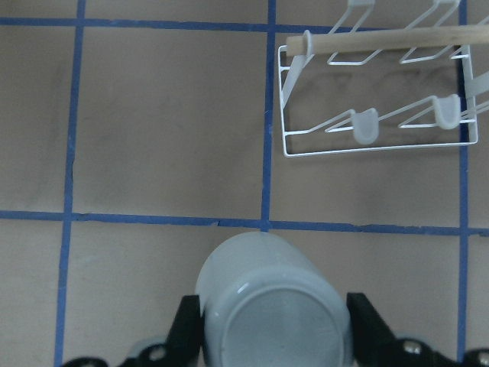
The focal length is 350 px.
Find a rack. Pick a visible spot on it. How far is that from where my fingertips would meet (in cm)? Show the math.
Where the fingertips would meet: pixel (272, 314), depth ≈ 16.0 cm
Rack: pixel (365, 124), depth ≈ 27.2 cm
Forward = object depth − fingertip depth = 27.2 − 16.0 = 11.2 cm
Right of the fingertips ≈ 7.9 cm
Down from the fingertips ≈ -10.4 cm
Straight-line distance = √(forward² + right² + down²) = √(11.2² + 7.9² + (-10.4)²) = 17.2 cm
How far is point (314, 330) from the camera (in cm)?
12.8
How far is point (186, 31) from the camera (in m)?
0.433
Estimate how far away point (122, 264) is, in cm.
42.3
